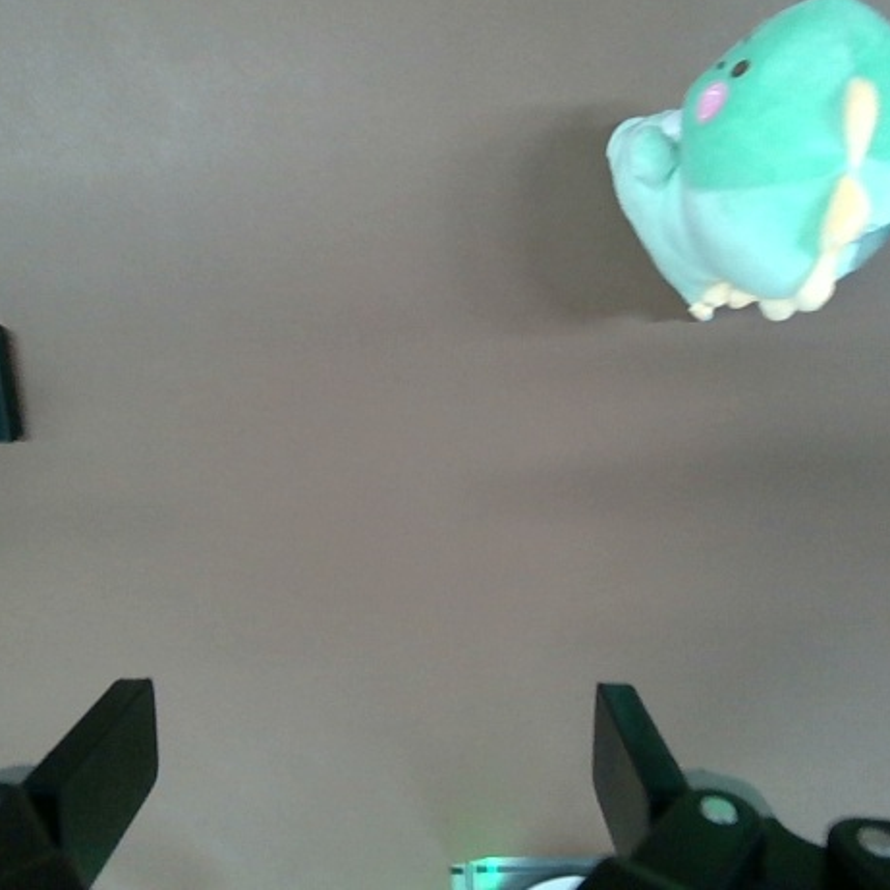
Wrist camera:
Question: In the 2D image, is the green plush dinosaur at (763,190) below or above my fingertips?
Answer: In the 2D image, the green plush dinosaur at (763,190) is above the fingertips.

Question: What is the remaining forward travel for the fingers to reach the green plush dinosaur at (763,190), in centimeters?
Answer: I'd say 17.2 cm.

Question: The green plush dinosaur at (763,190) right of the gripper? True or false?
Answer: true

